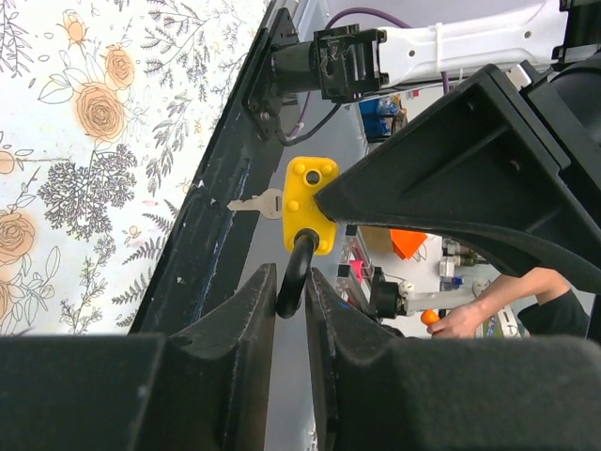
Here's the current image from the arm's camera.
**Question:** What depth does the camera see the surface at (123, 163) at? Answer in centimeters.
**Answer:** around 28.3 centimeters

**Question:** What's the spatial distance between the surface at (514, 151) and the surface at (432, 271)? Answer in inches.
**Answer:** around 93.0 inches

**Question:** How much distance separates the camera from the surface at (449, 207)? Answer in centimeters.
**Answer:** around 15.5 centimeters

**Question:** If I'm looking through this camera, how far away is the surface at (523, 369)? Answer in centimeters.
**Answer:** around 3.2 centimeters

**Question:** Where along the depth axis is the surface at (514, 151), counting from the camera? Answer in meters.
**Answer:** around 0.144 meters

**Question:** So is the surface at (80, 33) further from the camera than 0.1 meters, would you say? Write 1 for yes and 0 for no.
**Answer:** 1

